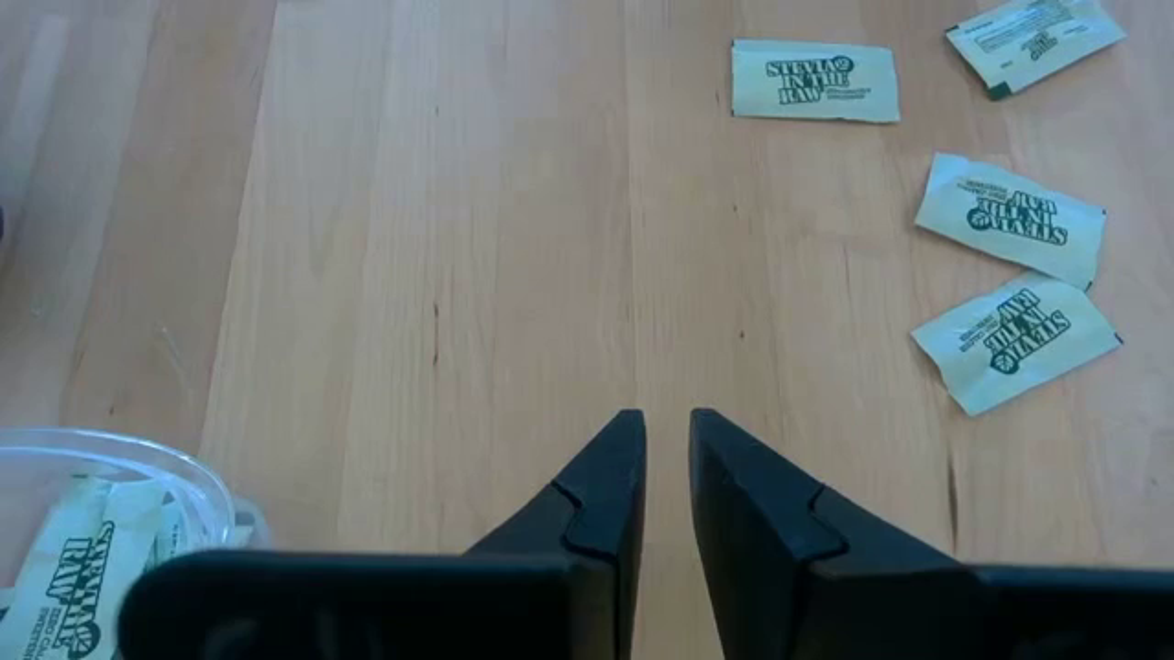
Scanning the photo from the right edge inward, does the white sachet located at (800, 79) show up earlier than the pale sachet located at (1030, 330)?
no

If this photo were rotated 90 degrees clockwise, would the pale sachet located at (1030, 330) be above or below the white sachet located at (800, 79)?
below

